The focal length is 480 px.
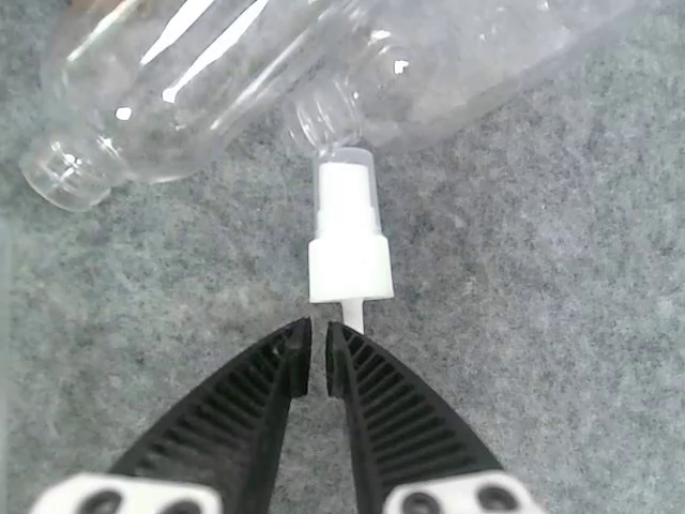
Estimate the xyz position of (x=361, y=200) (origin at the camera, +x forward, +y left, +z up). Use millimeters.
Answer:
(139, -2, 16)

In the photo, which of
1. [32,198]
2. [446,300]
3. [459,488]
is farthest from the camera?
[446,300]

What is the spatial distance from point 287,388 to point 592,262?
126 mm

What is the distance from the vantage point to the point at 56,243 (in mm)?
133

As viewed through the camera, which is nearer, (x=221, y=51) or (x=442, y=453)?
(x=442, y=453)

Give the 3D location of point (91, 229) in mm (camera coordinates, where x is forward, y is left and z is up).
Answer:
(136, 73, 8)

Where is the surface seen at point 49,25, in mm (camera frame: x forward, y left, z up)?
(136, 86, 66)

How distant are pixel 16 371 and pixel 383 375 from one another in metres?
0.099

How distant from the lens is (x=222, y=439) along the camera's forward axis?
0.089 m

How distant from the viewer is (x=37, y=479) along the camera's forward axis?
0.129 metres

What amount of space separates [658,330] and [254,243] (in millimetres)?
155

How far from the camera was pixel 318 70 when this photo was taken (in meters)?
0.156

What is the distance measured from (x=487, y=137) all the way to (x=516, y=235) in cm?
3.6

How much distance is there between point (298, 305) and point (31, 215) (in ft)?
0.254

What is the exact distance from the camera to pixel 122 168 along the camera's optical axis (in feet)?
0.455

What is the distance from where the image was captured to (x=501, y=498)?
78mm

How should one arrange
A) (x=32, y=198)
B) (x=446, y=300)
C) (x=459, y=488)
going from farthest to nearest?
(x=446, y=300), (x=32, y=198), (x=459, y=488)

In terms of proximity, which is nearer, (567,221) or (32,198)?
(32,198)

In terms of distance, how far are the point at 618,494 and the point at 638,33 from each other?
0.176 metres

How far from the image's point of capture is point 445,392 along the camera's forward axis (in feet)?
0.526

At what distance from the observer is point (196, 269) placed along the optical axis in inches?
5.60

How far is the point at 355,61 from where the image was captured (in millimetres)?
159

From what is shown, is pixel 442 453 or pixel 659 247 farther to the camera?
pixel 659 247
